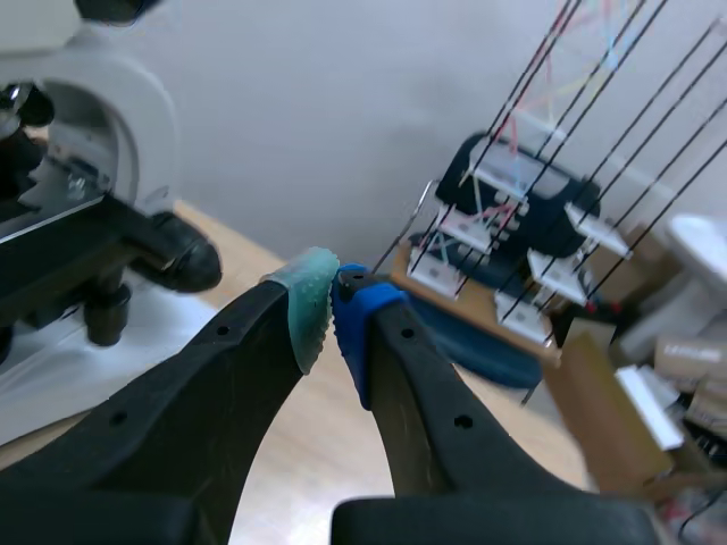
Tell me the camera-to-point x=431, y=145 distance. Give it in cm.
139 cm
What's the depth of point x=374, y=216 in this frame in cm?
150 cm
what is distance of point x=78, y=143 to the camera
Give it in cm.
27 cm
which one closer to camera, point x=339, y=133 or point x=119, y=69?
point x=119, y=69
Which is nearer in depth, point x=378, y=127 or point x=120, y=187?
point x=120, y=187
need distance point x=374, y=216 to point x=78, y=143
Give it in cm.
125 cm
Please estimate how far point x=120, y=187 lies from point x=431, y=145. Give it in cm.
120 cm
